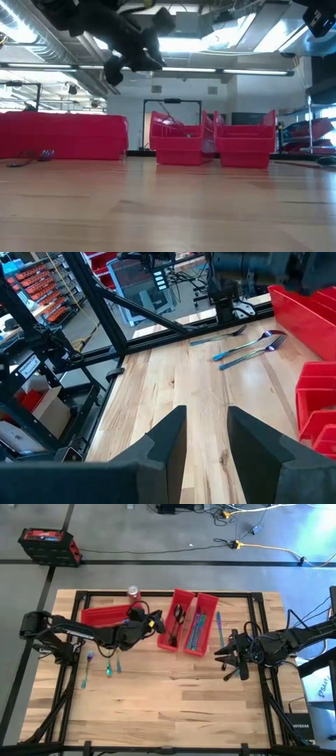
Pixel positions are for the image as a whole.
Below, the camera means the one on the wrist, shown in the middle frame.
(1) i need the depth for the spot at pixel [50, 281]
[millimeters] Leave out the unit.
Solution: 4731
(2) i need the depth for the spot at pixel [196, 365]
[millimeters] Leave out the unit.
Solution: 603
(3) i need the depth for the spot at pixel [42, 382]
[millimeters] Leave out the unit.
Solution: 1857
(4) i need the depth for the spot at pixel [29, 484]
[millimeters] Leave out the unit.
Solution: 36
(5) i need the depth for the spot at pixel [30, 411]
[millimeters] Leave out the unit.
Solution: 1678
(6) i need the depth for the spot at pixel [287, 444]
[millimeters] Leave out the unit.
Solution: 66
